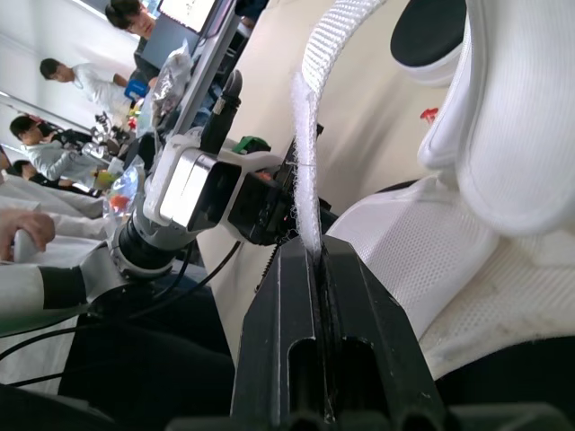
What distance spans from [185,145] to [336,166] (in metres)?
0.145

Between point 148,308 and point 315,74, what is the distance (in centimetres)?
35.7

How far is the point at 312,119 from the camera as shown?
84 millimetres

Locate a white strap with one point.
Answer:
(301, 153)

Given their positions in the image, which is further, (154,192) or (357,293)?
(154,192)

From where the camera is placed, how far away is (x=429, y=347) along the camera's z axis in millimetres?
142

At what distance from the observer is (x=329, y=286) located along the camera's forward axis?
0.234 feet

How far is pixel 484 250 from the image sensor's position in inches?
5.55

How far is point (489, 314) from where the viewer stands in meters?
0.139

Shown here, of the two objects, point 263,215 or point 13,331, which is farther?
point 13,331

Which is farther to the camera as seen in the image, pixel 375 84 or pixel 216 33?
pixel 216 33

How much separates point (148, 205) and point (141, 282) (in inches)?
7.76

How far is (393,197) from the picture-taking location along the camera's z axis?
180 mm

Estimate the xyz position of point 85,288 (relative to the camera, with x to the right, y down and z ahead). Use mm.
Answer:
(-204, 69, 349)

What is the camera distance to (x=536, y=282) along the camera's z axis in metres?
0.135

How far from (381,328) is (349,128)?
256 millimetres

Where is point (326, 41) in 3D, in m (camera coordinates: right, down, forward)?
(0.009, -0.044, 0.085)

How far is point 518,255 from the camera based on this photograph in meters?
0.142
